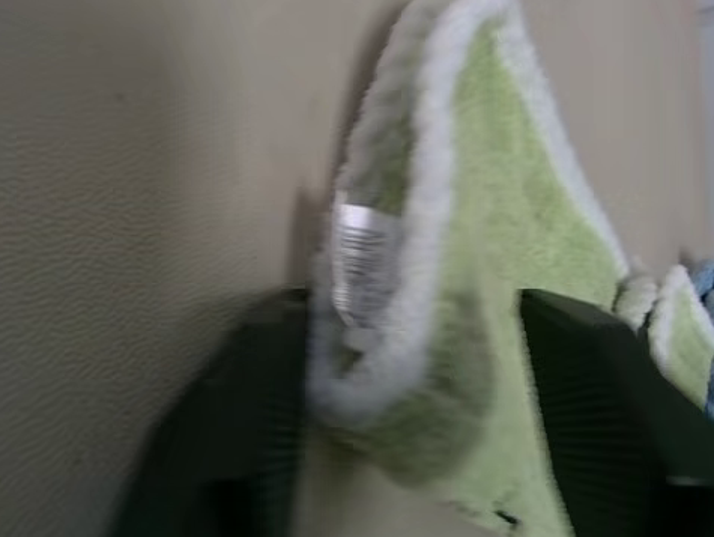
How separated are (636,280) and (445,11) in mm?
171

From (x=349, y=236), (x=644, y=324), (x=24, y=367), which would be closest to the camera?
(x=24, y=367)

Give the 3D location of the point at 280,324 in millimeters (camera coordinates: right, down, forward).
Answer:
(-11, 8, 87)

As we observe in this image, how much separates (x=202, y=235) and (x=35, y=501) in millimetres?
40

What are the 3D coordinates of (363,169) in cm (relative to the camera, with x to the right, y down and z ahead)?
(0.1, -1.8, 10.8)

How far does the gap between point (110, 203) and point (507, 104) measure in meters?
0.10

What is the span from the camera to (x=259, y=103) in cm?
9.9

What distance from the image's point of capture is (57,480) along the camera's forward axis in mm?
71

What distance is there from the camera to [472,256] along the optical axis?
0.12 m

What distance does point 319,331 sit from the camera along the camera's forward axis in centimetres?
9.3

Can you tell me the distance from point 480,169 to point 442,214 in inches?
1.47

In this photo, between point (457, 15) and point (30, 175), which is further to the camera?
point (457, 15)

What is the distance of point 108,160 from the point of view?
0.08 metres

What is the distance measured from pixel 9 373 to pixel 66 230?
1.8 centimetres

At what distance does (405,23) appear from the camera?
0.387 ft

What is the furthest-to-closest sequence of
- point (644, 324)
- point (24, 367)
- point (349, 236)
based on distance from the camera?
point (644, 324) → point (349, 236) → point (24, 367)

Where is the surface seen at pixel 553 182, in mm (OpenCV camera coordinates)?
(56, -25, 170)

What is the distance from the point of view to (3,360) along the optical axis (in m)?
0.07

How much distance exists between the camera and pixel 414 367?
0.289ft

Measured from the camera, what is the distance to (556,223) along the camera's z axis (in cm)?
17.6

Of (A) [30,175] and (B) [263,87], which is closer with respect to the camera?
(A) [30,175]

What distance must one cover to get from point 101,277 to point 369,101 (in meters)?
0.06

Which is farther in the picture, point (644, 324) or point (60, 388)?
point (644, 324)
